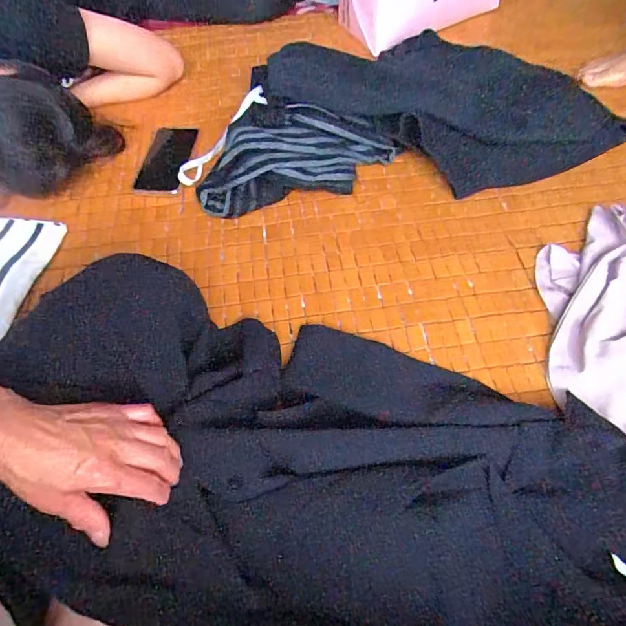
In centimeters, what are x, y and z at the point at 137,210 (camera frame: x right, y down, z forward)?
(-27.6, -16.1, 72.5)

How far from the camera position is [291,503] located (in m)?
0.421

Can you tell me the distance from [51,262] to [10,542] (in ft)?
1.378

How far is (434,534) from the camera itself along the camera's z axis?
41.8cm

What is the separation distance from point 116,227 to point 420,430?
542 millimetres

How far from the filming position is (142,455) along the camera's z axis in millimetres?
367

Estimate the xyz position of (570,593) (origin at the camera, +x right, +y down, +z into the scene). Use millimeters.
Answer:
(219, 239, 392)

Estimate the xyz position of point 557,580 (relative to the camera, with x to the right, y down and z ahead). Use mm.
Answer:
(211, 231, 398)

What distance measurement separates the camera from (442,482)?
0.429m

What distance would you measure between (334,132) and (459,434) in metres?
0.490

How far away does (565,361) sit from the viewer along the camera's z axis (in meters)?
0.524

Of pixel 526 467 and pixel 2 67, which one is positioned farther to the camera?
pixel 2 67

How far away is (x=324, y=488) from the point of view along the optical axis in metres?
0.426

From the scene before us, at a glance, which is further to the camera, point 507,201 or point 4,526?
point 507,201

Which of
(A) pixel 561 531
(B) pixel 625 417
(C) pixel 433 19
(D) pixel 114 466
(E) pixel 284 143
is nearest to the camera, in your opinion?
(D) pixel 114 466

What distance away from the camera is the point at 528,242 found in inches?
25.73

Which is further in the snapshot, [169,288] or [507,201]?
[507,201]

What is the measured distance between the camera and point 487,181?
2.340 ft

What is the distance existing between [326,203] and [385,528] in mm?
460

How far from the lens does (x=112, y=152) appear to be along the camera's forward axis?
792mm

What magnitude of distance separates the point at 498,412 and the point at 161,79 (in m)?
0.841

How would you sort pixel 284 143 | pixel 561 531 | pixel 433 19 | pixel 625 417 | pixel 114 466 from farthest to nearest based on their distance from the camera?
pixel 433 19 > pixel 284 143 > pixel 625 417 > pixel 561 531 > pixel 114 466

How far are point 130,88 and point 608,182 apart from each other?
862 millimetres
